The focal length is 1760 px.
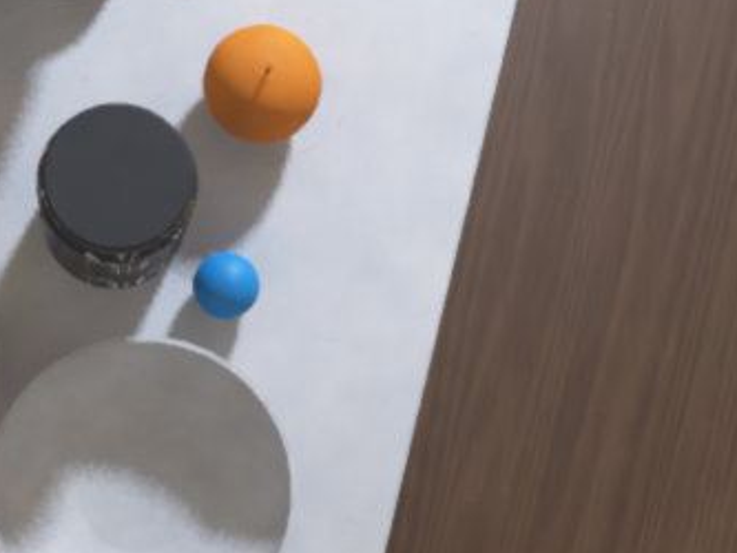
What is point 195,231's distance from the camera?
1.024m

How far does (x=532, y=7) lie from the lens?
2.055m

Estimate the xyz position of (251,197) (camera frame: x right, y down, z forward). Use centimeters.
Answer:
(-6.9, -4.6, 103.2)

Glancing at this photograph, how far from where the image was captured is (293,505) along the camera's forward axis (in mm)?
963

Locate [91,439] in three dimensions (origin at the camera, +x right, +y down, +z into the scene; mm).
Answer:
(-157, 92, 995)

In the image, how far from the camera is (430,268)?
3.423 ft

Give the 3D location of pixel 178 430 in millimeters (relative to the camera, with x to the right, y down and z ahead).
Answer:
(-109, 88, 1003)

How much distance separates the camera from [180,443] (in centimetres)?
100.3

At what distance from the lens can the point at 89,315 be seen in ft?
3.307

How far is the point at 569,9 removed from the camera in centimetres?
206.2

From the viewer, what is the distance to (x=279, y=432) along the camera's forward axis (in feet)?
3.173

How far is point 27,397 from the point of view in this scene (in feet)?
3.121
